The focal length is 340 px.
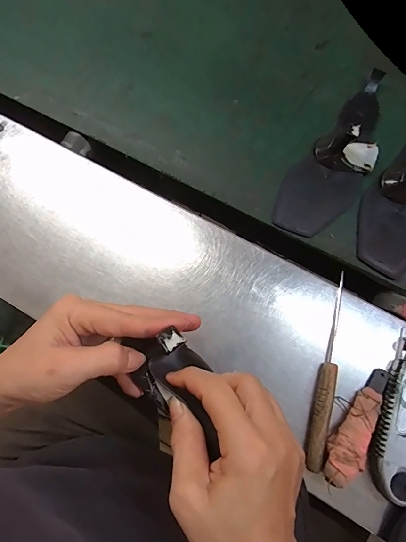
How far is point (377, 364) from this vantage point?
0.35 metres

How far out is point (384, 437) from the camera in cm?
31.6

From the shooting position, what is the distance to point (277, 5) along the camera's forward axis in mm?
512

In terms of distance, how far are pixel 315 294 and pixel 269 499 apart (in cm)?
22.5

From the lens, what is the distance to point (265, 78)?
0.48 m

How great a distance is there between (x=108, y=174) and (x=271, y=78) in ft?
0.88

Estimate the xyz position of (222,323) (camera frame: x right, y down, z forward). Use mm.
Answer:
(21, 56, 367)

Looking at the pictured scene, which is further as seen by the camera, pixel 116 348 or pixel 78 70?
pixel 78 70

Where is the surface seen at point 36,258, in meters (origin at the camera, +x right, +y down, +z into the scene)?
(-0.195, -0.014, 0.398)

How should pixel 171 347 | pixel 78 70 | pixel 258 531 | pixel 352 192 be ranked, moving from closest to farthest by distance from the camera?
pixel 258 531
pixel 171 347
pixel 352 192
pixel 78 70

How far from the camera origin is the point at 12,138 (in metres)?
0.45

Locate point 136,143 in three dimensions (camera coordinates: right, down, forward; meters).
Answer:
(-0.089, -0.173, 0.458)

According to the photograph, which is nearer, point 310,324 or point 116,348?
point 116,348

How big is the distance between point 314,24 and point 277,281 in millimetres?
395

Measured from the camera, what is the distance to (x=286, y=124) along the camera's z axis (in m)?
0.46

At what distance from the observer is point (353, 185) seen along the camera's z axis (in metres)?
0.42

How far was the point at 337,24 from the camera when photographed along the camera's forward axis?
1.582 ft

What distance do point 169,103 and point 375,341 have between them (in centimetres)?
40.4

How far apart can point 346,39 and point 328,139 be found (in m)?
0.16

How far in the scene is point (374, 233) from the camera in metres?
0.41

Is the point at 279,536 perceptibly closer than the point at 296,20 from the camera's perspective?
Yes

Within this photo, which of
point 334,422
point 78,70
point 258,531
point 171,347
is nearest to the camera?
point 258,531

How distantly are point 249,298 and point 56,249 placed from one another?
0.23 meters
